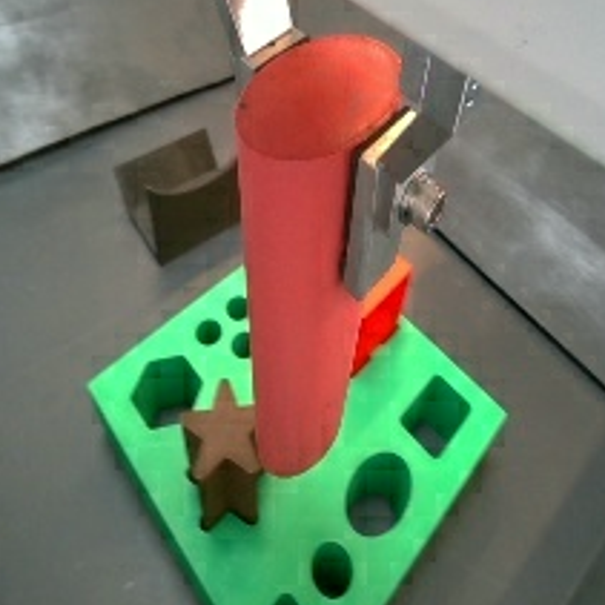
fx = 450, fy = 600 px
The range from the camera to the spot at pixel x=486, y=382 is 0.43 m.
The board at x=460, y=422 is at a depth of 0.37 m.
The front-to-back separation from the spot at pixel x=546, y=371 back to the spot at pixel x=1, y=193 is 0.09 m.
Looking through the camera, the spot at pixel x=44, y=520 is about 0.33 m away.
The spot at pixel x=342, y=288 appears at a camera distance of 0.16 m.
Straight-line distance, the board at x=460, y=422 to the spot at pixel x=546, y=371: 0.13 m.
